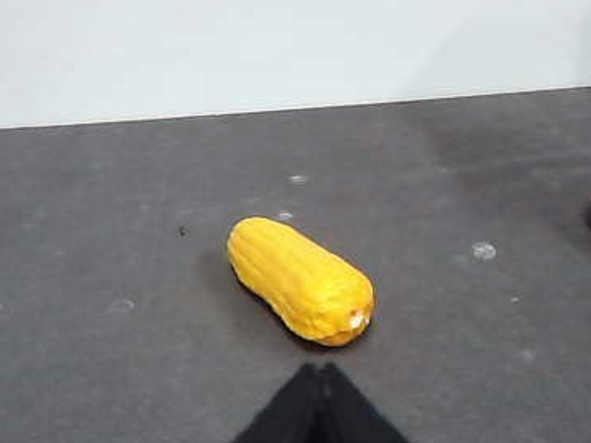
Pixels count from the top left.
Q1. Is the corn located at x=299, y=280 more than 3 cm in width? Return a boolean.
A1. True

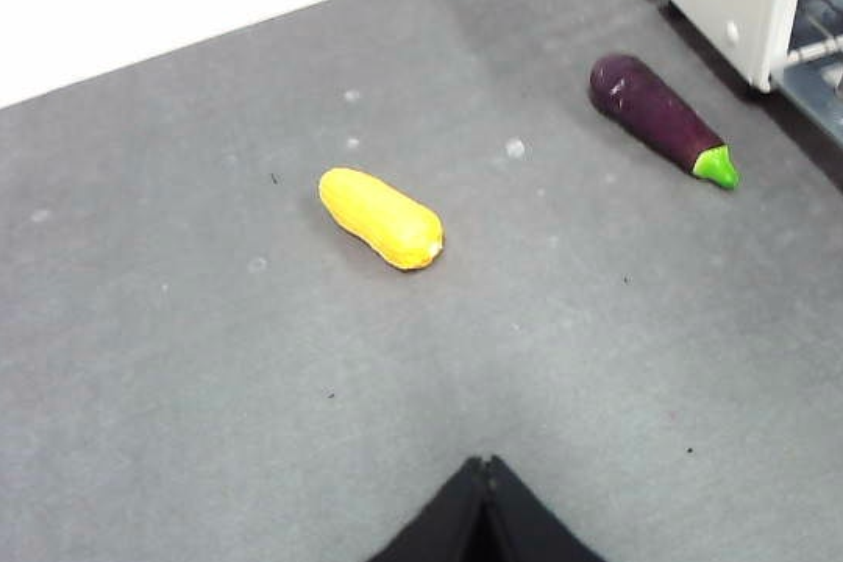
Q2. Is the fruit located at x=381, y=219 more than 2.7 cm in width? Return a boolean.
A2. True

